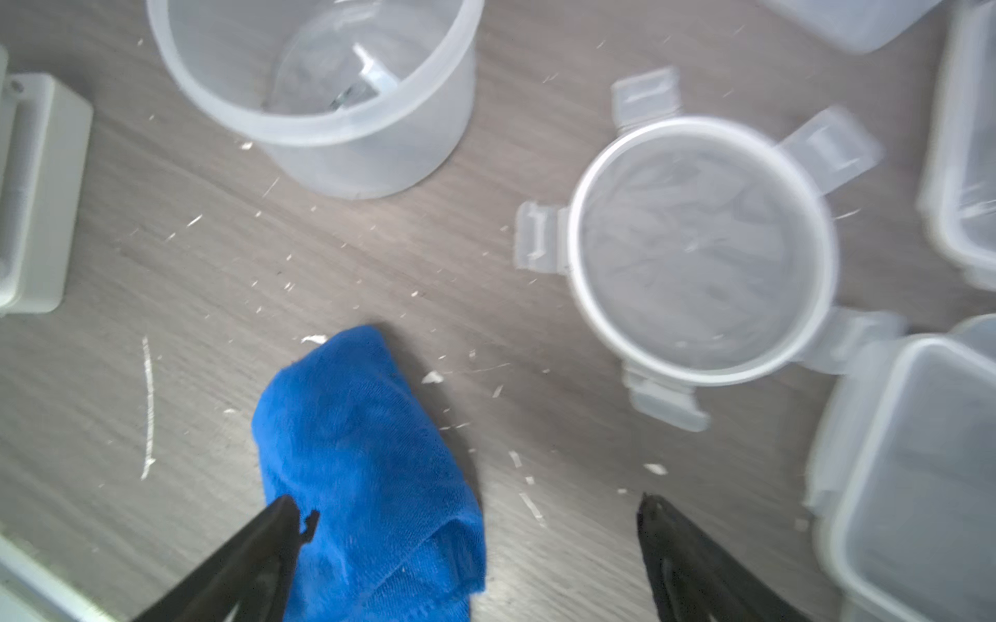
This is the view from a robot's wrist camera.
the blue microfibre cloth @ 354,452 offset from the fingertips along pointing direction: 5.5 cm.
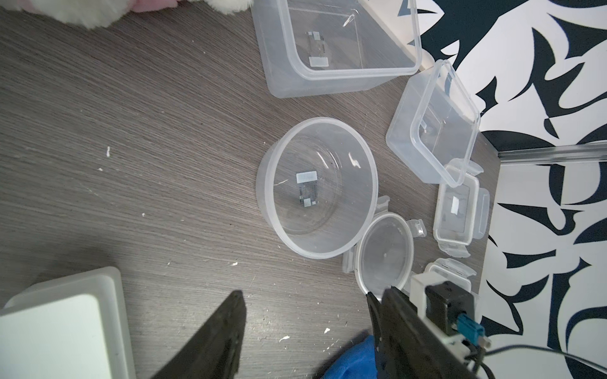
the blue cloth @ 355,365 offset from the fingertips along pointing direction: 12.6 cm.
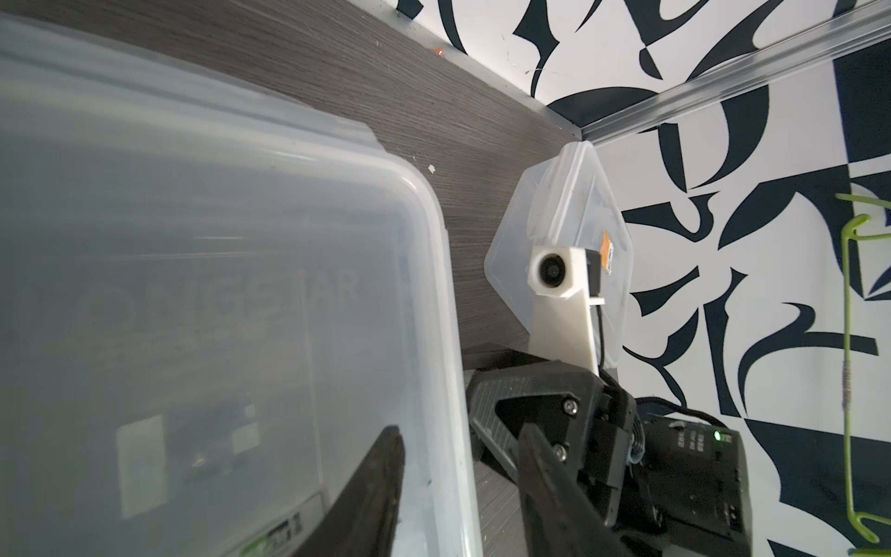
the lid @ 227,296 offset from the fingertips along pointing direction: 7.0 cm.
